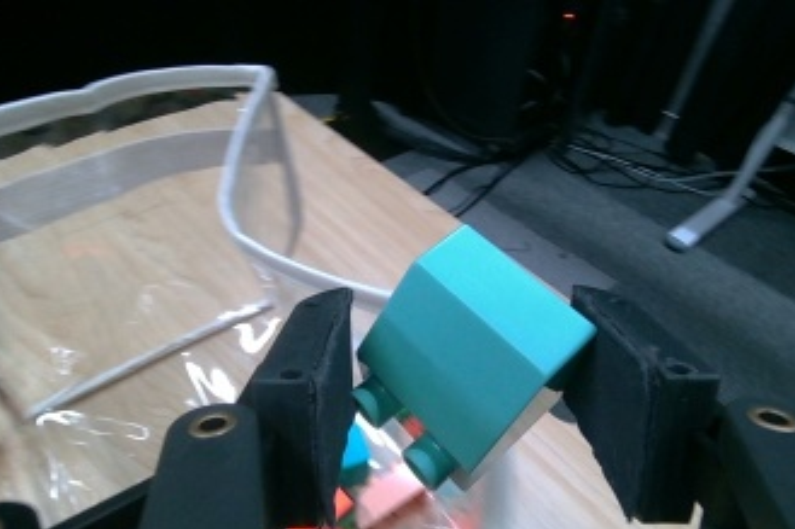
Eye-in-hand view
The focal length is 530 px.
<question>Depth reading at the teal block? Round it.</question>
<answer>Roughly 3 inches from the viewpoint.</answer>
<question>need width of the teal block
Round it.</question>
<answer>Around 1 inch, I'd say.</answer>
